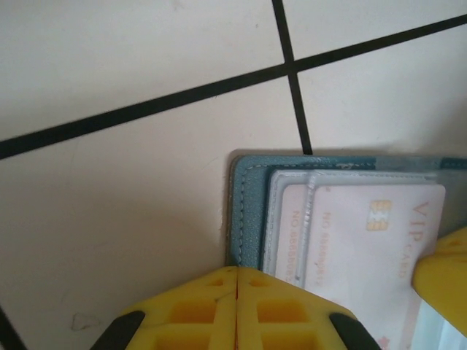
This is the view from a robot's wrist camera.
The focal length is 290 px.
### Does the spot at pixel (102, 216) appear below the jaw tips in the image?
No.

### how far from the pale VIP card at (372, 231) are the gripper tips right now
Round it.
0.05 m from the fingertips.

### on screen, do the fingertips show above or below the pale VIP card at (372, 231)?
In the camera image, the fingertips are below the pale VIP card at (372, 231).

